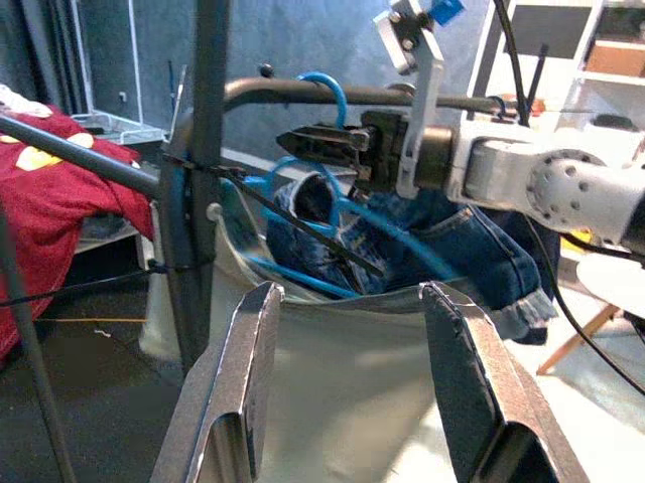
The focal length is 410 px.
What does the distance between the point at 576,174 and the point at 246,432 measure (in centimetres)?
25.5

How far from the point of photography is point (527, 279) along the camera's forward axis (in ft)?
1.30

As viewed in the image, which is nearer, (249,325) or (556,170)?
(249,325)

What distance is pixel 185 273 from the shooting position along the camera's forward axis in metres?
0.25

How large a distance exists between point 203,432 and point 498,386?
0.05 metres

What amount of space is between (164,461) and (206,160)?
0.639ft

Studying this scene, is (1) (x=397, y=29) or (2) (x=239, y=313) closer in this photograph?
(2) (x=239, y=313)

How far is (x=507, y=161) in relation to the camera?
0.27 meters

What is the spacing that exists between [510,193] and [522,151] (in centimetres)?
2.9

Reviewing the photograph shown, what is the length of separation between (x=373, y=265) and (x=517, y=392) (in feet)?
1.21

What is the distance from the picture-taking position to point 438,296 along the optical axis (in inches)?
3.96

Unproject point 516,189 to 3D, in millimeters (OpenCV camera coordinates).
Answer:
(130, -35, 272)

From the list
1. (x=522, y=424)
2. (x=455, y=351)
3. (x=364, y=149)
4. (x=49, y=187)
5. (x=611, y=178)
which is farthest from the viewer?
(x=49, y=187)

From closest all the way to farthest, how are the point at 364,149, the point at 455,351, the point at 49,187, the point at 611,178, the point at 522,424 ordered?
the point at 522,424 < the point at 455,351 < the point at 611,178 < the point at 364,149 < the point at 49,187

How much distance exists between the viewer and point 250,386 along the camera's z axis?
0.231 feet

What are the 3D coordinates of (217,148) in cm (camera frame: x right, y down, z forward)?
(-6.2, -5.4, 23.5)

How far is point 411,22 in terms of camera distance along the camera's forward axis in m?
0.28

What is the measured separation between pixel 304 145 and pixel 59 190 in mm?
982

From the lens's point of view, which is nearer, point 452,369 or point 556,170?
point 452,369

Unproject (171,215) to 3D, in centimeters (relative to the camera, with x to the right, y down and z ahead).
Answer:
(-8.9, -1.5, 23.6)

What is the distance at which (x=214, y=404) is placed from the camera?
0.07m

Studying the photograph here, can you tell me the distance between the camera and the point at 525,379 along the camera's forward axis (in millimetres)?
71

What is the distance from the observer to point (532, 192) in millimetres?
267
